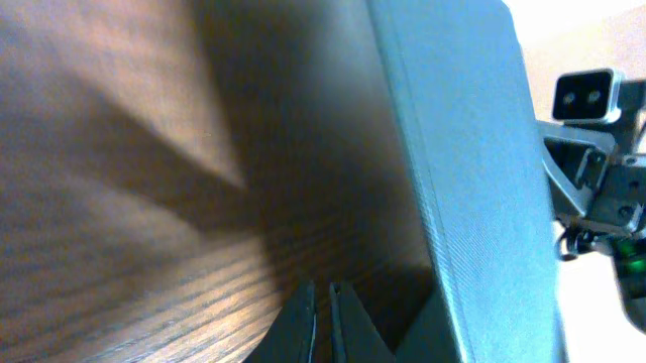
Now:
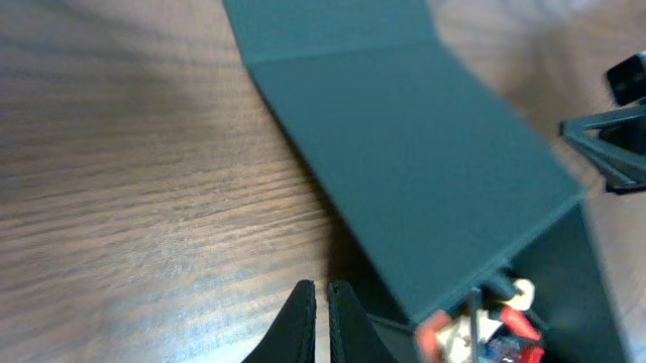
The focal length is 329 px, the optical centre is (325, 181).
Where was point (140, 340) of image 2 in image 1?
out of view
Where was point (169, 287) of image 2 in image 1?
out of view
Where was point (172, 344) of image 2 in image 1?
out of view
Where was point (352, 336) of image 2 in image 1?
on the gripper
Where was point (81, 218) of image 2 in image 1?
out of view
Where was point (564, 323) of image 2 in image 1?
out of view
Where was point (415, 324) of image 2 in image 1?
out of view
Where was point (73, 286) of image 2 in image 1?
out of view
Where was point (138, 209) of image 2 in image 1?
out of view
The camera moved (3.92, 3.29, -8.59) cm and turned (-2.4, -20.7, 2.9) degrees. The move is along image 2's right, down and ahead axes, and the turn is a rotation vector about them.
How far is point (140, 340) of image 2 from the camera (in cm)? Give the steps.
Match in image 1: out of view, so can't triangulate
Estimated depth ≈ 16.3 cm
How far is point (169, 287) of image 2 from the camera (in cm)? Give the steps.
Match in image 1: out of view, so can't triangulate
Estimated depth ≈ 17.3 cm
